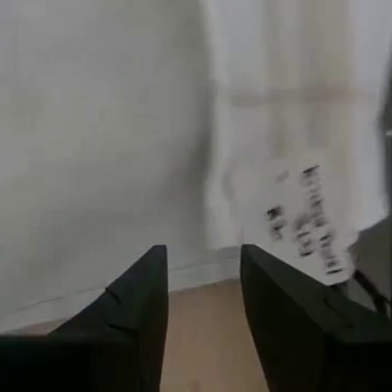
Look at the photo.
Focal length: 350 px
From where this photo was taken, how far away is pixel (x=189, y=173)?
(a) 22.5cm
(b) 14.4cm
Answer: (b) 14.4cm
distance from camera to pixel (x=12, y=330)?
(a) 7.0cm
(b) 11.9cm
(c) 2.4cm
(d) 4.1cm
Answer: (b) 11.9cm
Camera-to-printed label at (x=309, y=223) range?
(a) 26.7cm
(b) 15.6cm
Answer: (b) 15.6cm
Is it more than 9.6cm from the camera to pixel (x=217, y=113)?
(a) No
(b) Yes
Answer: (b) Yes
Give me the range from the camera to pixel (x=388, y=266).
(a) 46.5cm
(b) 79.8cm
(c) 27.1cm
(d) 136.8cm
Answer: (d) 136.8cm
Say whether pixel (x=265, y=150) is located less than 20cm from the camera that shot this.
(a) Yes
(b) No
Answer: (a) Yes
